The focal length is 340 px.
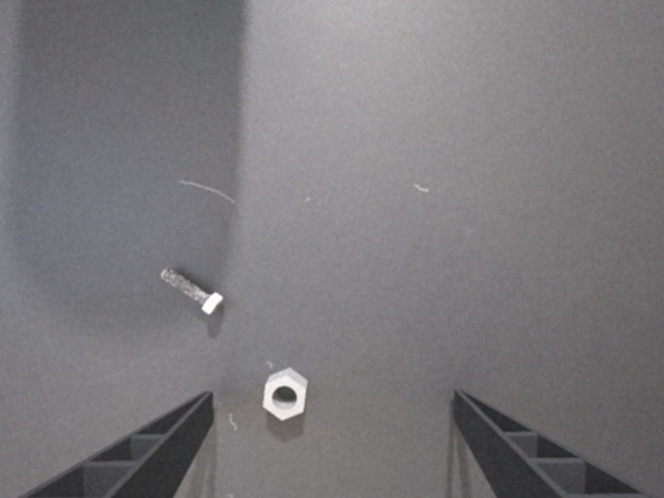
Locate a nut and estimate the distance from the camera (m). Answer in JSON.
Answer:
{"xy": [283, 404], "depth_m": 0.110}

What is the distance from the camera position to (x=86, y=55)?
0.11 meters

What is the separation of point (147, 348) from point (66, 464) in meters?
0.05

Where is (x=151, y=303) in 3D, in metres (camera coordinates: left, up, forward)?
(0.061, -0.019, 0.114)

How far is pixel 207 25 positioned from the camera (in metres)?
0.11

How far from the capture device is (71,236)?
0.11 metres

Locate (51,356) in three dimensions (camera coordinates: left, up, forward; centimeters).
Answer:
(9.6, -3.7, 11.5)

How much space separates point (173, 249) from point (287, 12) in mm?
84

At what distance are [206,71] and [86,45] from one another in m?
0.04

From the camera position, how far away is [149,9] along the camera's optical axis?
11.0 centimetres

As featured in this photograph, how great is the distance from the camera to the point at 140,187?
11.2 cm

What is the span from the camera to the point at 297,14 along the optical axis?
109mm

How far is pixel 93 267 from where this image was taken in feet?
0.37

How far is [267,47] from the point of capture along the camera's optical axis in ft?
0.36

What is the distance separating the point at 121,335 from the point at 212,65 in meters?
0.09

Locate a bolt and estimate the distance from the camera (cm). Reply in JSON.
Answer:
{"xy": [193, 291], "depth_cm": 10.8}
